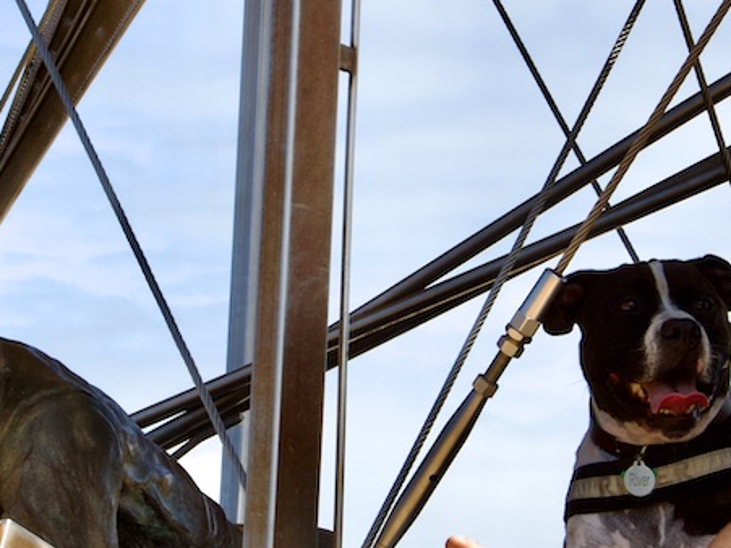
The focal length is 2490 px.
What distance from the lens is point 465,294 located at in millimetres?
7236

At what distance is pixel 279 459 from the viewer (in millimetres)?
4102

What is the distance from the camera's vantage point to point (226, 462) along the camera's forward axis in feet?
31.9

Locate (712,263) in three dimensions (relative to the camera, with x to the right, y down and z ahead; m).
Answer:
(0.74, -0.02, 5.26)

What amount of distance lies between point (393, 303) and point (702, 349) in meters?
2.54

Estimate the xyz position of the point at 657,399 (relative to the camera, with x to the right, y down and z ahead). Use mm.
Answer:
(577, 249, 4901)

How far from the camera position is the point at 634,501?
4.91 metres

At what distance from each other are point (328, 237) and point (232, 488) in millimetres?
5660

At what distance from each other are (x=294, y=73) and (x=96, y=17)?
8705 mm

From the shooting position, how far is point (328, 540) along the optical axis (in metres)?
5.78

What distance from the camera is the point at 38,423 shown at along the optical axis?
16.4 ft

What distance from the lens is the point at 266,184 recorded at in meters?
4.24

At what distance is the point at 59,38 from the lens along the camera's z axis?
13.1 meters

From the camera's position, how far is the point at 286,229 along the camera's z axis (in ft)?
13.9

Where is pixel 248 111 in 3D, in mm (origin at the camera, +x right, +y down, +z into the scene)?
(-553, -774, 11848)
